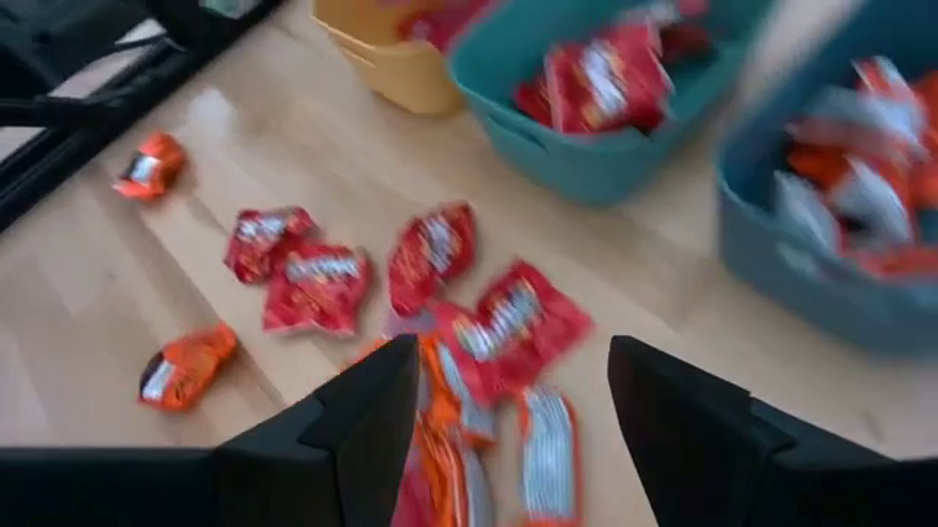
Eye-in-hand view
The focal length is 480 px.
Q1. Sideways move to line up with the small red packet near x=320, y=280, please.
A1. left 115 millimetres

Q2. How far must I push the gripper forward so the fingertips line up with the yellow bin near x=402, y=66?
A2. 274 millimetres

Q3. Operator question: how far should I jog the arm left/right and up/down to center on the teal bin near x=594, y=167?
A3. right 59 millimetres, up 13 millimetres

Q4. find the forward offset of the small red packet near x=320, y=280 from the fingertips along the gripper's pointing direction
A4. 208 millimetres

Q5. Give me the in-plane correction for aiming the gripper at the yellow bin near x=402, y=66.
A5. left 61 millimetres, up 70 millimetres

